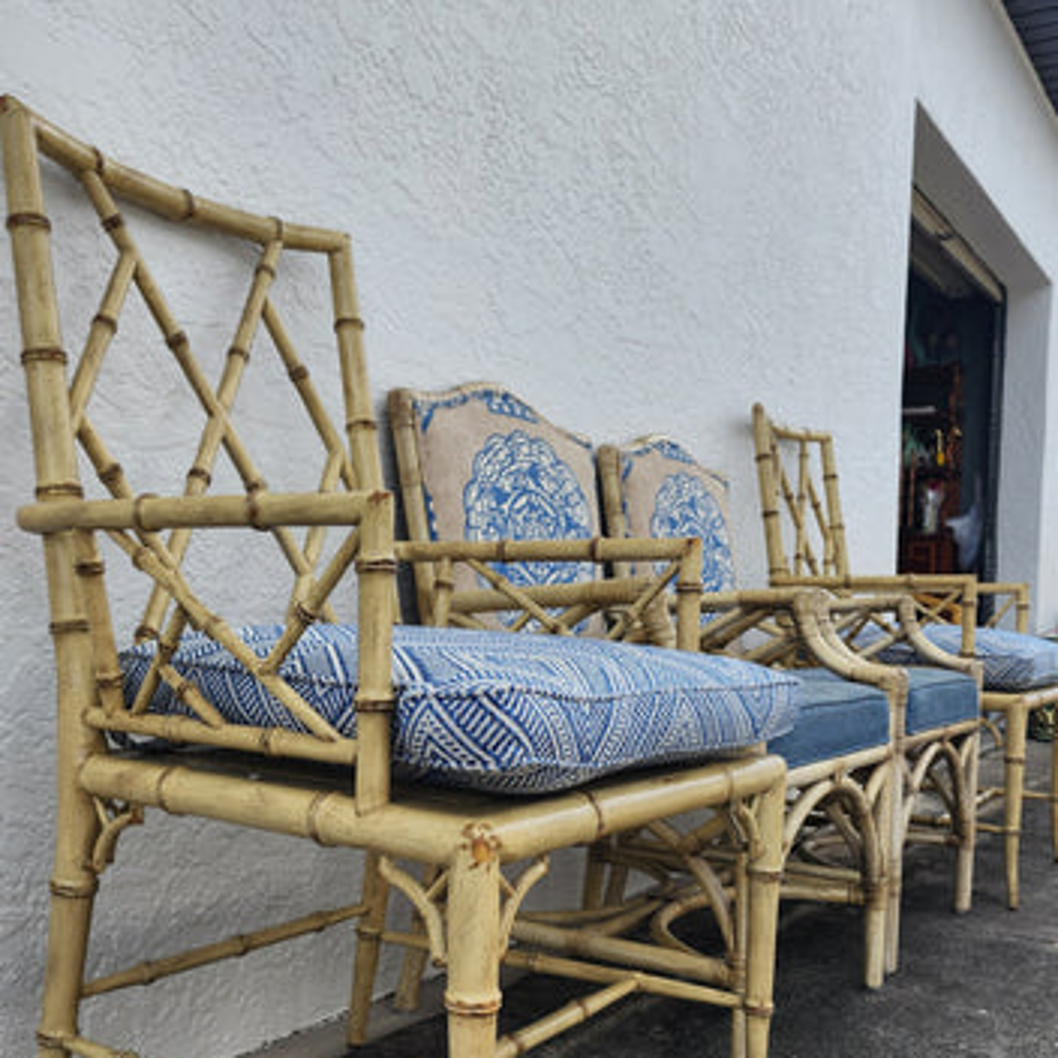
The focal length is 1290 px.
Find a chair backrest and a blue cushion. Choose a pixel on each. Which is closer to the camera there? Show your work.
Chair backrest: at (193, 455), depth ~ 121.7 cm
Blue cushion: at (503, 698), depth ~ 82.5 cm
Depths: 82.5 < 121.7
Closer to the camera: blue cushion
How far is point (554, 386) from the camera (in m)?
1.67
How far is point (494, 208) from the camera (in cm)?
154.2
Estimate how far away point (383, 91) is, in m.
1.38
